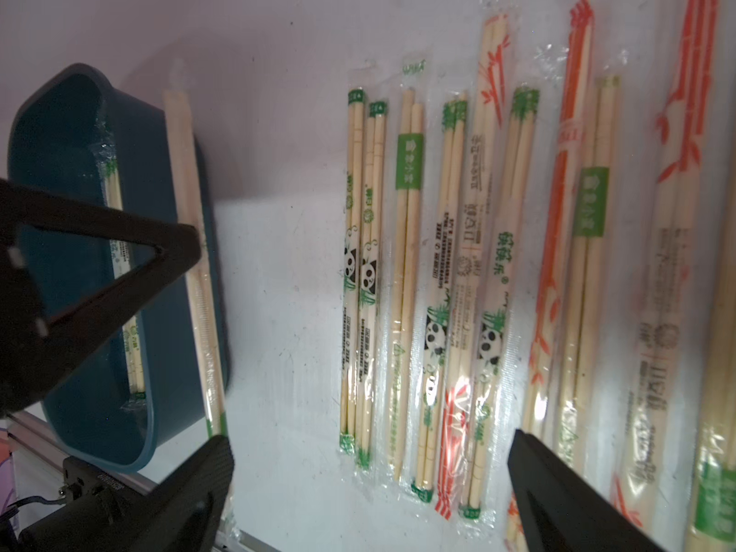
Query: Where along the depth axis is the point at column 670, row 323, counting from the camera (cm)? Just the number.
Result: 12.1
Query: Check: the point at column 714, row 24 nearer than 20 cm to camera? True or false?
Result: True.
Query: I want to know how far the point at column 319, row 385 is from the camera. Report lengths in cm. Just the number.
Result: 20.9
Query: Distance from the point at column 724, row 144 to the point at column 670, row 323 (cm)? Just the number.
Result: 6.5
Query: From where this photo was taken, how far away is the point at column 93, row 310 (cm)? Just the number.
Result: 12.2
